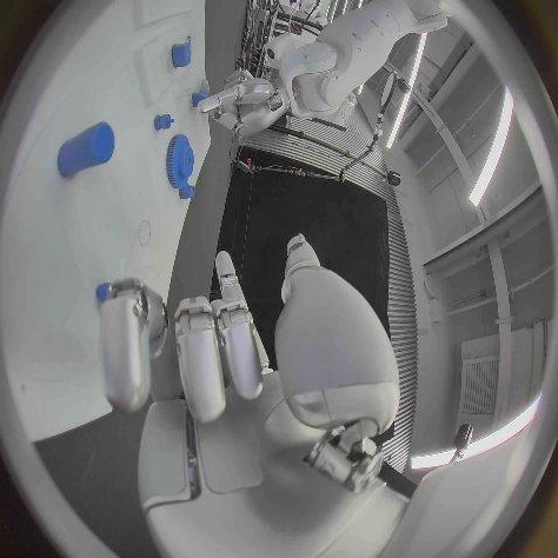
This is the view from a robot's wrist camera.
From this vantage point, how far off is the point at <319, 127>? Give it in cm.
Somewhere near 156 cm.
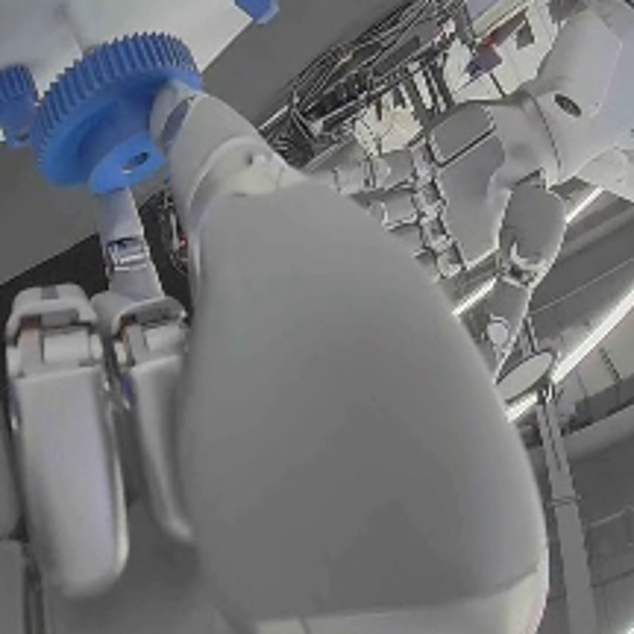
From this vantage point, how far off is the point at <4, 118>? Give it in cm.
Somewhere near 11 cm.
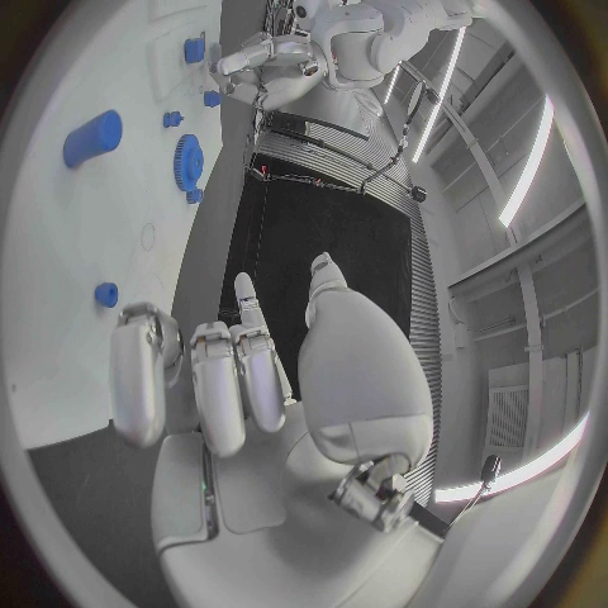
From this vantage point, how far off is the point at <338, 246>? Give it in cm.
Somewhere near 105 cm.
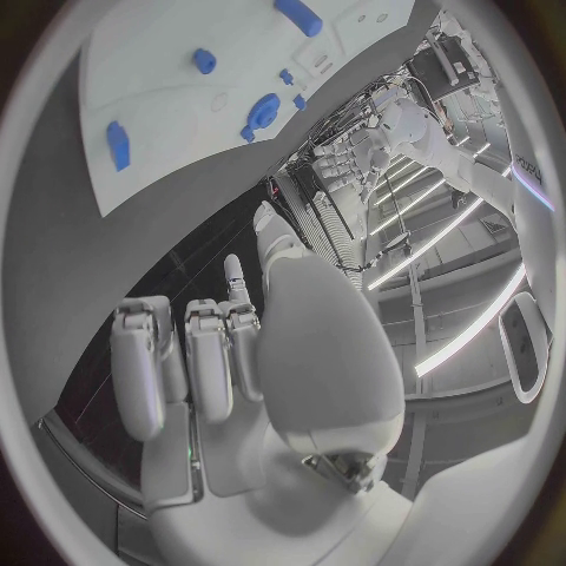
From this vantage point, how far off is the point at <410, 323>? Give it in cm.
Somewhere near 242 cm.
